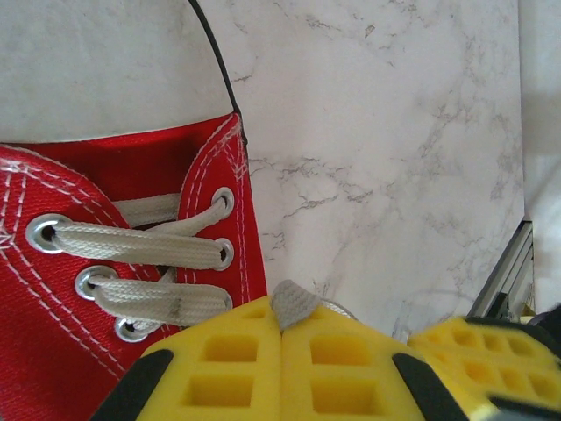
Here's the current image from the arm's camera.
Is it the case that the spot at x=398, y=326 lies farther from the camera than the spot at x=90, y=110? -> Yes.
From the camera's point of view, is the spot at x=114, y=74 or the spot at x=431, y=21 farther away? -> The spot at x=431, y=21.
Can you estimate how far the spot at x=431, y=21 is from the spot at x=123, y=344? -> 33 cm.
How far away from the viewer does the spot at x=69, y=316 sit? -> 8 cm.
